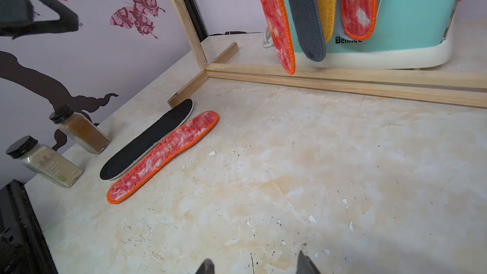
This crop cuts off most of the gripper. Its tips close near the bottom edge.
end effector lateral offset to the orange-edged insole at (188, 134)	Left by 137 mm.
the orange-edged insole at (188, 134) camera distance	398 mm.
